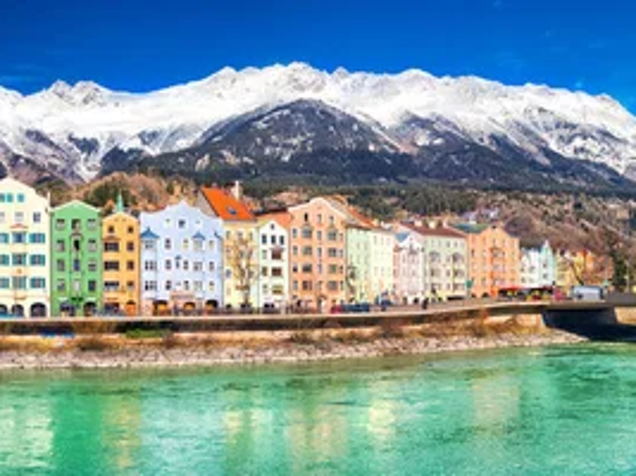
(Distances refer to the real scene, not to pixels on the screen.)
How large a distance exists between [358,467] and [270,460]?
10.7ft

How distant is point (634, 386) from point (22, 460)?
3563 centimetres

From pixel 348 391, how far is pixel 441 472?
22.4m

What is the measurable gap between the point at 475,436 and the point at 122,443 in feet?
44.2

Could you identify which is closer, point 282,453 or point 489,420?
point 282,453

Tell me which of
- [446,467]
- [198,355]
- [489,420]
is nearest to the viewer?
[446,467]

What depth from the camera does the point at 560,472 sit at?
39164 millimetres

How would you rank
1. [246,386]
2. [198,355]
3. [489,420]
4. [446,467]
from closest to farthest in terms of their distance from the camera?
[446,467] < [489,420] < [246,386] < [198,355]

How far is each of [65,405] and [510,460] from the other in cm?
2320

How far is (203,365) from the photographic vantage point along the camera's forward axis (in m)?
75.5

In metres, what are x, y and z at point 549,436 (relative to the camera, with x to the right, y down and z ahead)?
(8.95, 7.70, 46.66)

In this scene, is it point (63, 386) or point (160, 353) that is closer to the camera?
point (63, 386)

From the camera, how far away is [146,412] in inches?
2097

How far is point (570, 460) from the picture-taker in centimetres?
4129

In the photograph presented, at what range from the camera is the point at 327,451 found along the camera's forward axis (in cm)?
4344

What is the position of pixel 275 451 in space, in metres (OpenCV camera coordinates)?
(-1.54, 7.67, 43.41)

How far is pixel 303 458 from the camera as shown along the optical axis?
41908mm

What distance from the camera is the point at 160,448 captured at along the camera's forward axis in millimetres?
43643

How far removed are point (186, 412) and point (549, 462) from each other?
1840 cm

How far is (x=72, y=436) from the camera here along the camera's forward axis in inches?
1831

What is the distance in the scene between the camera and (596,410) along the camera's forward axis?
54.5 meters

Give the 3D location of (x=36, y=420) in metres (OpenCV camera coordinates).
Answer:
(-11.84, 7.67, 50.82)

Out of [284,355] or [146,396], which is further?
[284,355]
